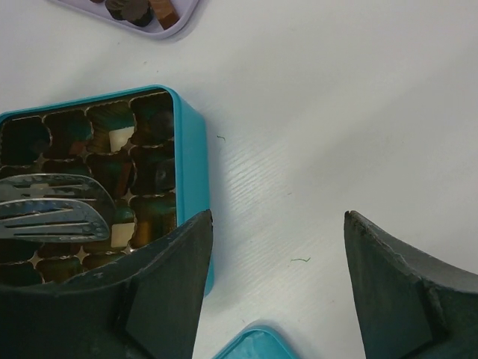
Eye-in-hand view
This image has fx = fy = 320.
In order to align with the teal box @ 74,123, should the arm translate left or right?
Left.

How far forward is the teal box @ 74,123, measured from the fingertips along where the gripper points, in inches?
5.7 in.

